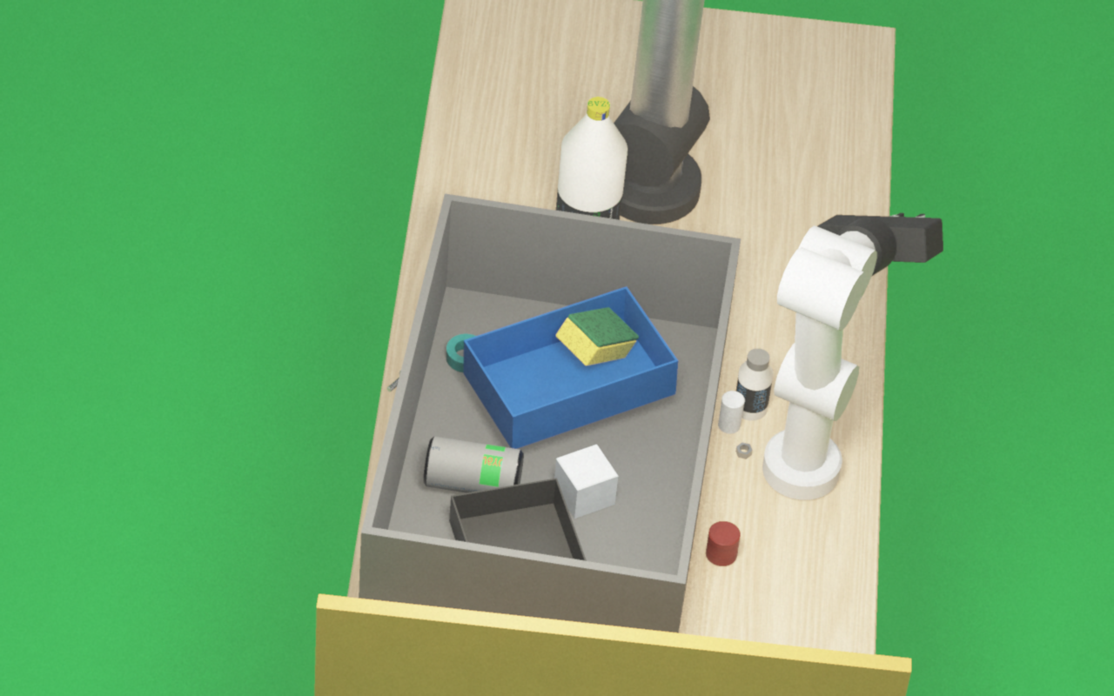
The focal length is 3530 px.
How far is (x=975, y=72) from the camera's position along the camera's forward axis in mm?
6336

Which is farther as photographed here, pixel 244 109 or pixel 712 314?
pixel 244 109

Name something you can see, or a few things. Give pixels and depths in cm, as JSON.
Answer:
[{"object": "nut", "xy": [744, 453], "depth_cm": 464.9}]

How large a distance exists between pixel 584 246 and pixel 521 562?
590mm

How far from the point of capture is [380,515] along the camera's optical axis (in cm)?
440.7

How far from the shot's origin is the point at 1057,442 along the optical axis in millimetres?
5743

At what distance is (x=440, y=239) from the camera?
465.7cm

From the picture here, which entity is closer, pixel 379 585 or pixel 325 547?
pixel 379 585

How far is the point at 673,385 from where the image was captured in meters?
4.640

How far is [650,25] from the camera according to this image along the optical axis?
4.718 metres

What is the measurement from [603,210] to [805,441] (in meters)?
0.436

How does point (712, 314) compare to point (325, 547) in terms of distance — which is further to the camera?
point (325, 547)

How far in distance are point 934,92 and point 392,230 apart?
3.395 feet

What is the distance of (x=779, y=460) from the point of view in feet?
15.131

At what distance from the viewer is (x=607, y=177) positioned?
468.9 centimetres

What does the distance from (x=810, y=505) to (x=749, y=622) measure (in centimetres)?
21.6

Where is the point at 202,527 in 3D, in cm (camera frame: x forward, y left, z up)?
(550.6, 55.3, -28.0)

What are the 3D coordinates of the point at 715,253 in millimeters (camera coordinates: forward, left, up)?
(4706, -212, 126)
